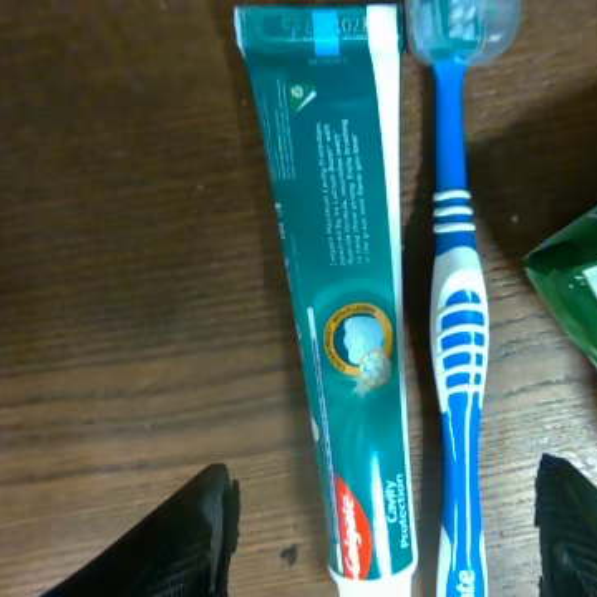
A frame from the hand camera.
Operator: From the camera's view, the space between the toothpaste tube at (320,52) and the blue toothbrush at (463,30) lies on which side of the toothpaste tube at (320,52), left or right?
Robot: right
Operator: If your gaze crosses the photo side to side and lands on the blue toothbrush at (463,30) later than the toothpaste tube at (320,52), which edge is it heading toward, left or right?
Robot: right
